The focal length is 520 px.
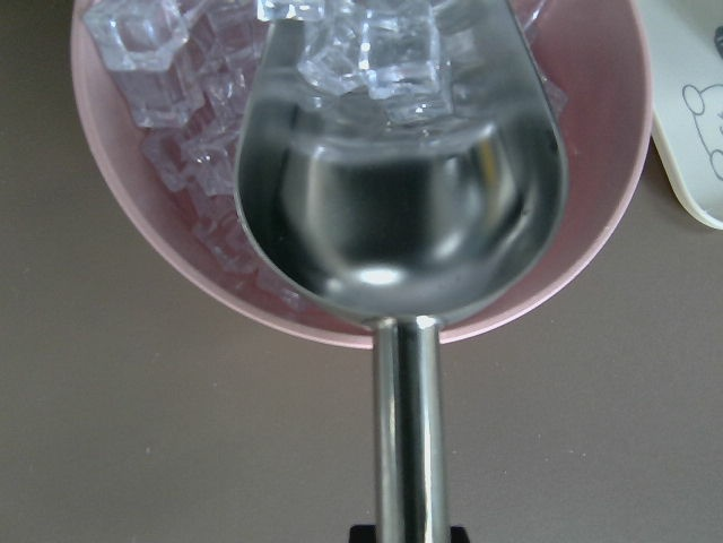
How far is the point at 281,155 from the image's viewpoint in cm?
15.0

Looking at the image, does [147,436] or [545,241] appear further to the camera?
[147,436]

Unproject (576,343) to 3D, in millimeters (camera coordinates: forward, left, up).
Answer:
(276, -113, -39)

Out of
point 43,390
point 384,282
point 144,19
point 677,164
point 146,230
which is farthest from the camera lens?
point 677,164

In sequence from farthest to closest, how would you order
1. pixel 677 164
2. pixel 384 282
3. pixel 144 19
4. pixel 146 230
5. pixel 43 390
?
pixel 677 164, pixel 43 390, pixel 144 19, pixel 146 230, pixel 384 282

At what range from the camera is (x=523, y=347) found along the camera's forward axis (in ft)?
0.891

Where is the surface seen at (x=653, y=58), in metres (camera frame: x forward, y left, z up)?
(0.299, -0.167, 0.121)

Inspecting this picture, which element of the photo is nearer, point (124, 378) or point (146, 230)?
point (146, 230)

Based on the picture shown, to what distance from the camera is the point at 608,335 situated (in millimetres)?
280

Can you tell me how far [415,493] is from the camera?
10.4 cm

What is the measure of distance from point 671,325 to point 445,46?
0.210 meters

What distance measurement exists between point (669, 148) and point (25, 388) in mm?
346

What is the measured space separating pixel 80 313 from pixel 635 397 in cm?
28.2

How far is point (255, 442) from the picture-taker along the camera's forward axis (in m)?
0.246

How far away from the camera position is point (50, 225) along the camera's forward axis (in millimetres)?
245

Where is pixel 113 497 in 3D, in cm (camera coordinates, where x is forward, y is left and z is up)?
(23.4, 11.2, -10.2)

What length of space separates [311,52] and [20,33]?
181 mm

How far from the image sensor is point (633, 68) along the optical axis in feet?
0.639

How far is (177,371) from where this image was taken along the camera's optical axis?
244 mm

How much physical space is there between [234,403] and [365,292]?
0.143m

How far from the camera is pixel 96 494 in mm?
233

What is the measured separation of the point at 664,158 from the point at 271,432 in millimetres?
256

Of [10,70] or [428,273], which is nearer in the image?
[428,273]
